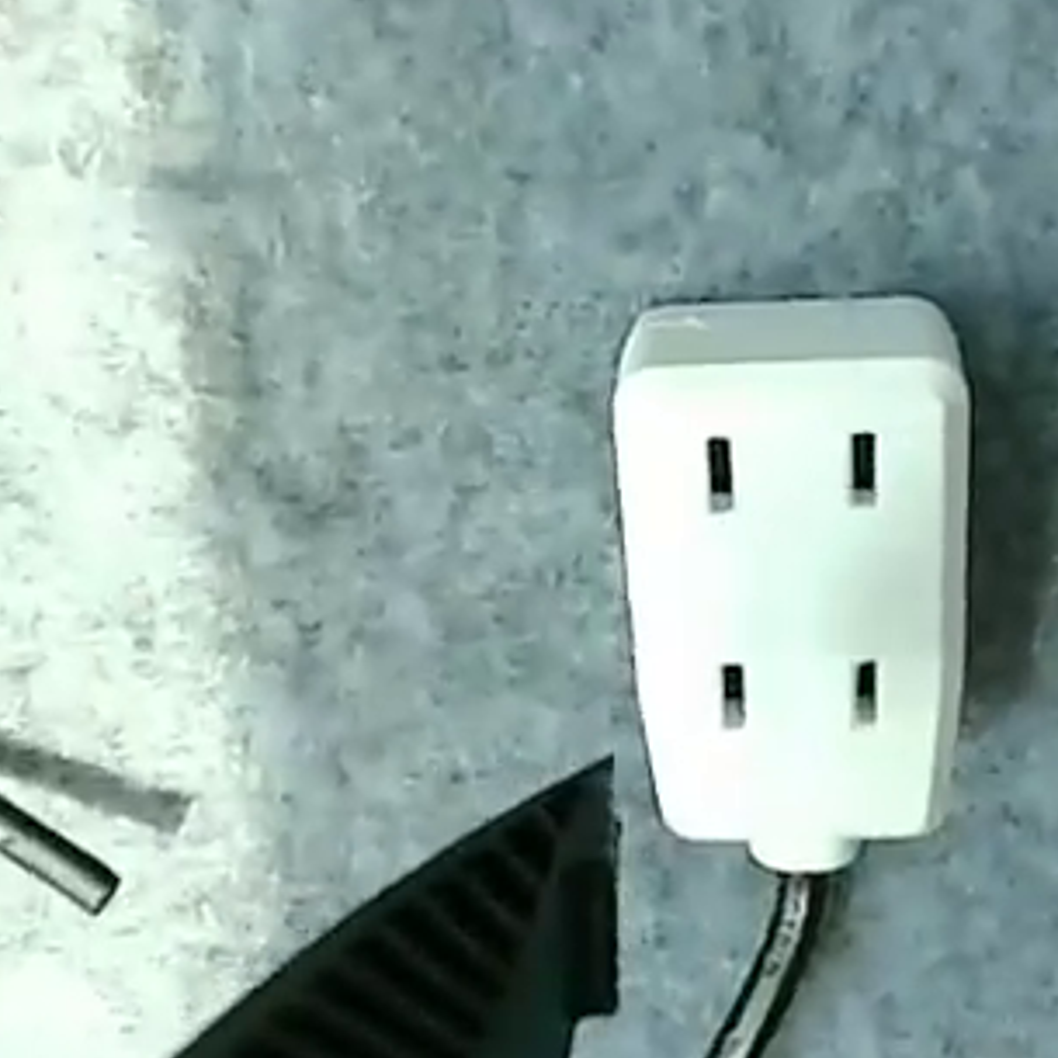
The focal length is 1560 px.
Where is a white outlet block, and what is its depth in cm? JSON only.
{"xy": [792, 567], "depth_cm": 13.6}
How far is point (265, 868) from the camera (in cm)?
17.3
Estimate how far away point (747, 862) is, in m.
0.171
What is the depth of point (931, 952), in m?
0.176
